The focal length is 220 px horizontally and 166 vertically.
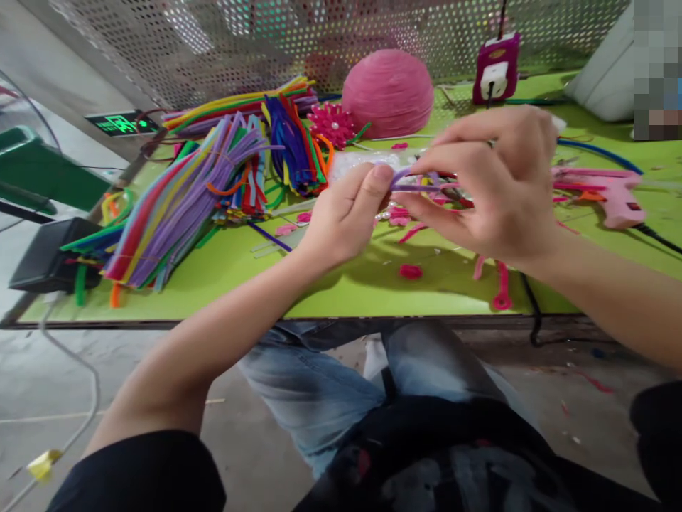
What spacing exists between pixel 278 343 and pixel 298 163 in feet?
1.35

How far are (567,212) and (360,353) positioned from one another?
3.058 ft

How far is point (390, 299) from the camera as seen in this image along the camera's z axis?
0.773ft

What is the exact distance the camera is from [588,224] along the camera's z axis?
242mm

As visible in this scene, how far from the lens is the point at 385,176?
16.3 cm

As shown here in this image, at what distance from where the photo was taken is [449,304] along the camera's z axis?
219 mm

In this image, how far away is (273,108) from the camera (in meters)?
0.42

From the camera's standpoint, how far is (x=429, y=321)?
1.482 feet

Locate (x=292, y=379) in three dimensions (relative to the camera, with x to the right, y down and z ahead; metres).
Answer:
(-0.084, 0.293, 0.402)

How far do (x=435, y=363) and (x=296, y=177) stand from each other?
1.591 feet

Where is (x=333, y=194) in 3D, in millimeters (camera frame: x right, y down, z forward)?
(-5, -61, 171)

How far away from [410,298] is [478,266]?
88 mm

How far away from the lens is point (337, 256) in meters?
0.18

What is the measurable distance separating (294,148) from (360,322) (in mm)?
418

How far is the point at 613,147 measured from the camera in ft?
0.98

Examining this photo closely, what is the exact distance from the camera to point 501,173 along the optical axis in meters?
0.11

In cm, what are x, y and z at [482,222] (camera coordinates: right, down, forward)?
(9.1, -2.8, 13.6)
